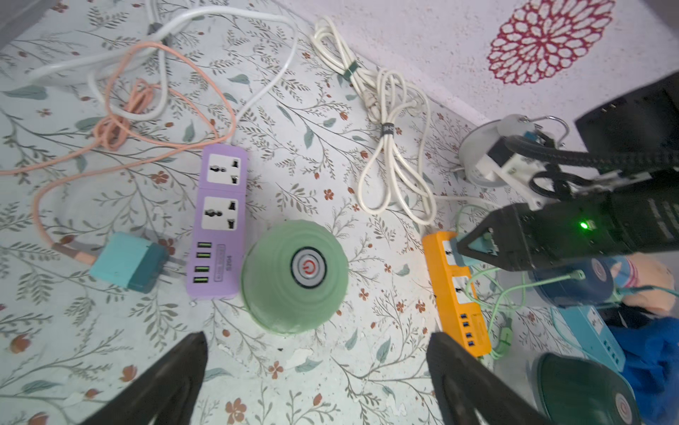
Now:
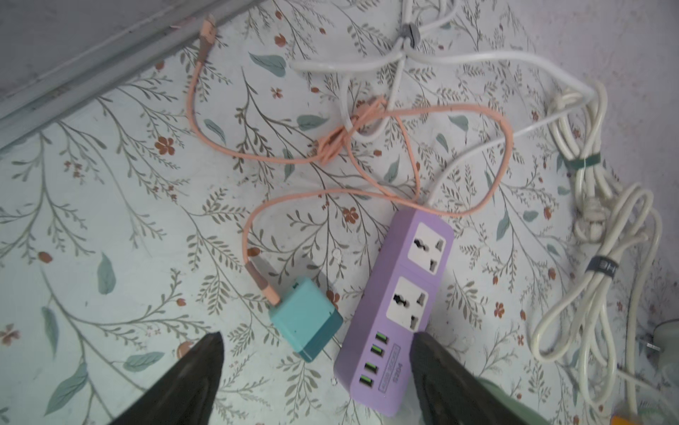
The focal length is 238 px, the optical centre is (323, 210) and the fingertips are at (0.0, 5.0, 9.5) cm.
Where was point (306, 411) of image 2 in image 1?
[173, 336]
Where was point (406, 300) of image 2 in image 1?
[218, 211]
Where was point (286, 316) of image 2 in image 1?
[102, 265]
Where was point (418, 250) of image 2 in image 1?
[216, 173]
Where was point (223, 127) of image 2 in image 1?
out of view
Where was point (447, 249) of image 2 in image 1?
[245, 164]
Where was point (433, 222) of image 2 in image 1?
[223, 150]
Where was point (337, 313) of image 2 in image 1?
[159, 246]
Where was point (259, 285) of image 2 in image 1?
[72, 256]
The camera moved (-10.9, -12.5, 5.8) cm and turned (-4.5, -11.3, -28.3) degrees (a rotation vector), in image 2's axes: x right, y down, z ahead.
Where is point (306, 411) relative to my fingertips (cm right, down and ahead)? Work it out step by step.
Same point in image 1: (173, 336)
Lens distortion: small
Corrected for the turn = (173, 336) rotated by (4.5, 11.3, 28.3) degrees = (203, 238)
Disparity in y = 238 - 411 = -173 px
Pixels from centre = 238 - 210 = 28 px
Depth = (focal length * move down - pixels from centre * move ahead) / disparity = (238 * (-12.5) - 28 * 5.8) / (-173) = (-2975 - 162.4) / (-173) = -3137.4 / (-173) = 18.1 cm
Right of the camera ≈ -1.2 cm
Down from the camera ≈ 14.3 cm
From the fingertips = (right, down, depth) - fingertips = (-1.2, 14.3, 18.1) - (0.0, 5.0, 9.5) = (-1.2, 9.3, 8.6) cm
Is that point where the fingertips would close? no
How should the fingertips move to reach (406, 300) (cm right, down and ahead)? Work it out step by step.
Same point in image 1: (218, 211)
Lens distortion: small
Corrected for the turn = (218, 211) rotated by (4.5, 11.3, 28.3) degrees = (283, 157)
Disparity in y = 157 - 300 = -143 px
Pixels from centre = 157 - 210 = -53 px
Depth = (focal length * move down - pixels from centre * move ahead) / disparity = (238 * (-12.5) - (-53) * 5.8) / (-143) = (-2975 - (-307.4)) / (-143) = -2667.6 / (-143) = 18.7 cm
Right of the camera ≈ 6.6 cm
Down from the camera ≈ 6.6 cm
From the fingertips = (right, down, depth) - fingertips = (6.6, 6.6, 18.7) - (0.0, 5.0, 9.5) = (6.6, 1.6, 9.2) cm
Is that point where the fingertips would close? no
